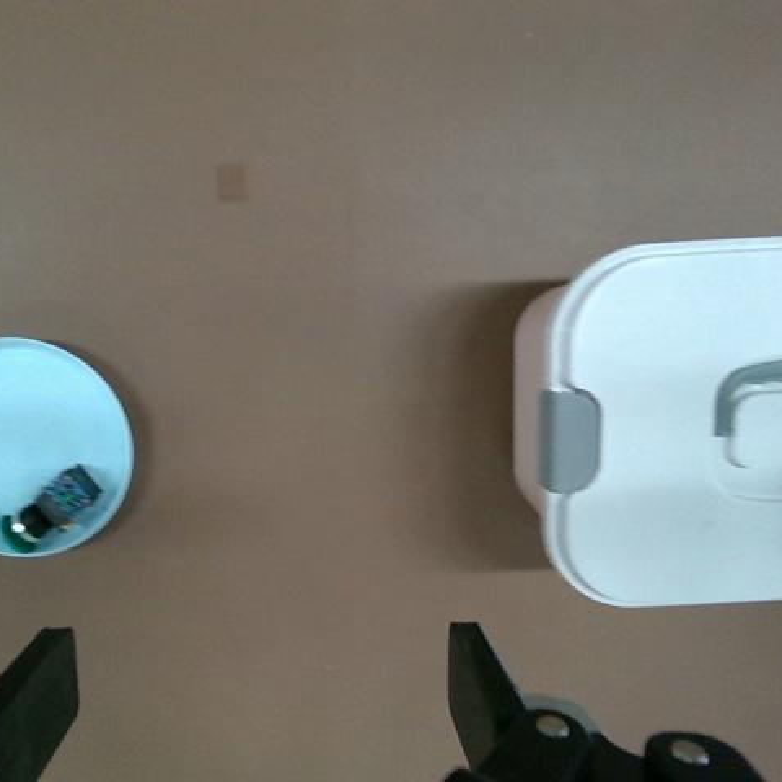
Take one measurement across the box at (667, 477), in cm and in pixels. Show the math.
Physical span ≈ 23.3 cm
Endpoints: (667, 243), (667, 605)
Apparent span = 605 - 243 = 362 px
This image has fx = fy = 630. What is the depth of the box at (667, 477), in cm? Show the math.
Distance from the camera = focal length * physical span / apparent span = 630 * 23.3 / 362 = 40.5 cm
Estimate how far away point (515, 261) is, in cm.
52.5
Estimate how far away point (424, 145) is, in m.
0.508
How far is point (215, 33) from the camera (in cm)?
48.9
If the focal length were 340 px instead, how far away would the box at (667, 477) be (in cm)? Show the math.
Distance from the camera = focal length * physical span / apparent span = 340 * 23.3 / 362 = 21.9 cm
